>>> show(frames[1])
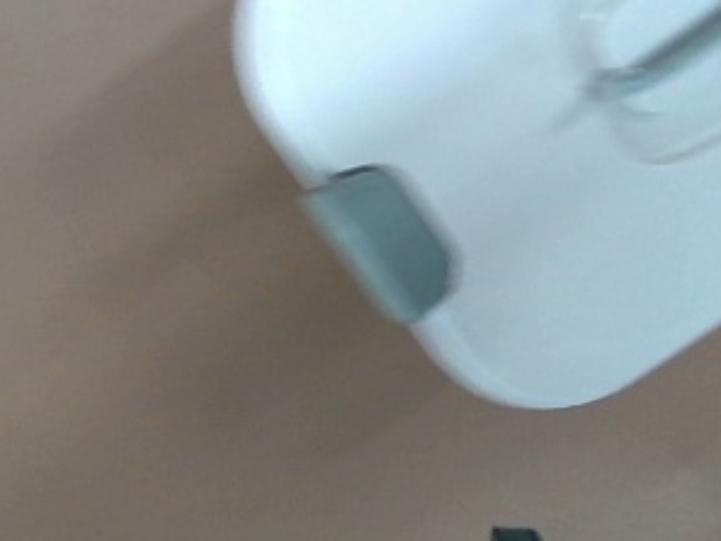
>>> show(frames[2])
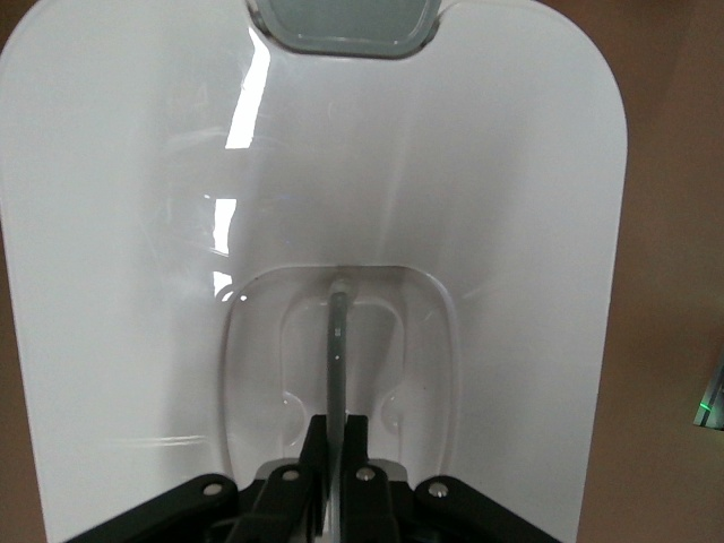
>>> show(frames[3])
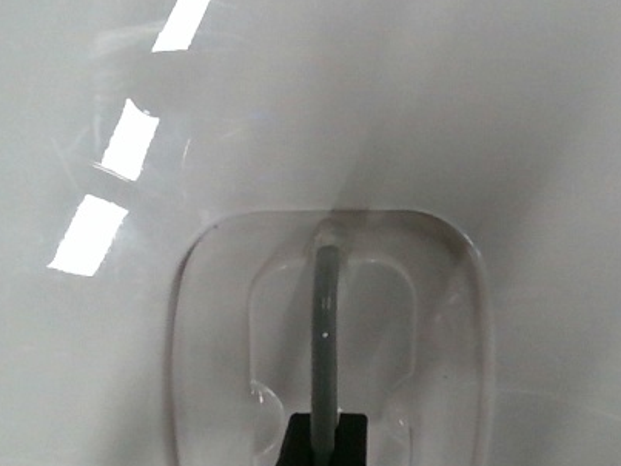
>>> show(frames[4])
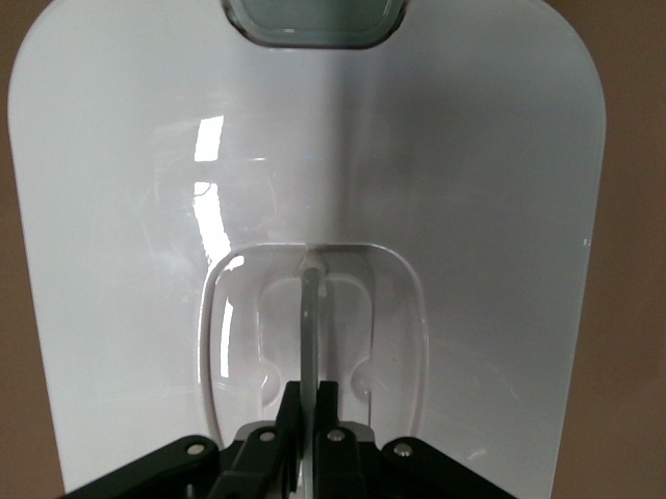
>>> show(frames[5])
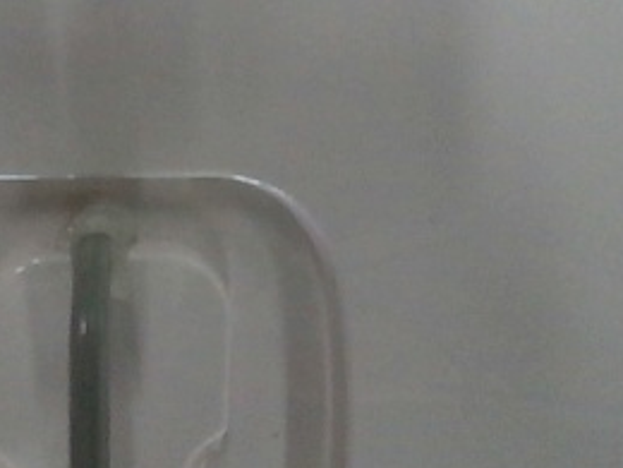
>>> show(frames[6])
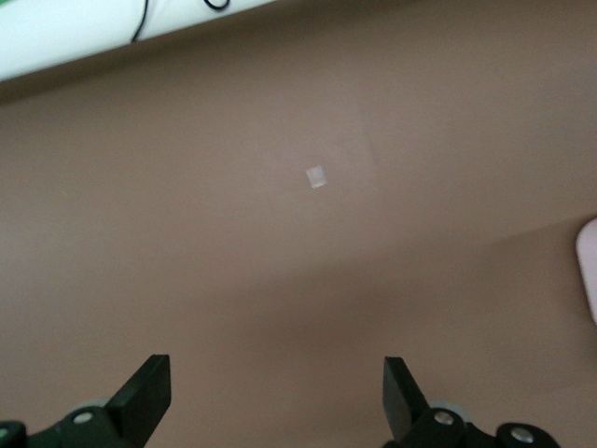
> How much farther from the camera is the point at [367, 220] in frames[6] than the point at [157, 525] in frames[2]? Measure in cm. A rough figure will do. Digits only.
47
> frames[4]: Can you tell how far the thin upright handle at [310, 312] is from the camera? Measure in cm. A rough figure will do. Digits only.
19
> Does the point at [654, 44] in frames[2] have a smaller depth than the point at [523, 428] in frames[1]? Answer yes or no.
yes
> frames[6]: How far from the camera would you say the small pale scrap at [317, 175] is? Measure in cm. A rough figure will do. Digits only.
56
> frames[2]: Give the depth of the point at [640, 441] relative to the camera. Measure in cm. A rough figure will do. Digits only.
56
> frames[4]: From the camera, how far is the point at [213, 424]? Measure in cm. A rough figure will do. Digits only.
24
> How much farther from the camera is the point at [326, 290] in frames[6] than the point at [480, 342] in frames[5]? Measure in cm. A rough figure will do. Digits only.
37
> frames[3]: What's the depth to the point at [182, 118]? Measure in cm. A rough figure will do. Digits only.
18
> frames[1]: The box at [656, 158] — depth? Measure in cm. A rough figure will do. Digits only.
39
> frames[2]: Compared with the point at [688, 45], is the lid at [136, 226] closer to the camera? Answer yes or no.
yes
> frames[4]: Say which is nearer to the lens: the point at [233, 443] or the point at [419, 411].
point at [233, 443]
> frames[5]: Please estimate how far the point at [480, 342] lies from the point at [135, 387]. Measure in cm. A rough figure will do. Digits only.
7
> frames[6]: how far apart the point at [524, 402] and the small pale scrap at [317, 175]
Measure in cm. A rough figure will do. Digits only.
50
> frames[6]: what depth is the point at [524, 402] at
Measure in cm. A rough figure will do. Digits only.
58
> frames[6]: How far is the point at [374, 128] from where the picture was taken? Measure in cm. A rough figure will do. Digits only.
55
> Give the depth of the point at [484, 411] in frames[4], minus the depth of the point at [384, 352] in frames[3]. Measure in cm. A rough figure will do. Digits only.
5
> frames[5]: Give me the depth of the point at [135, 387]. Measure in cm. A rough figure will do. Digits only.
19
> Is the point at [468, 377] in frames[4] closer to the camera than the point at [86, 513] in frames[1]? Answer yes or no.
yes
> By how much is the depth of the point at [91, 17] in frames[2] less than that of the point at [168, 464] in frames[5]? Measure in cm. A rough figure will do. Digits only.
5
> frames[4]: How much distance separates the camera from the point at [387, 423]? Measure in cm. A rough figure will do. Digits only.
25
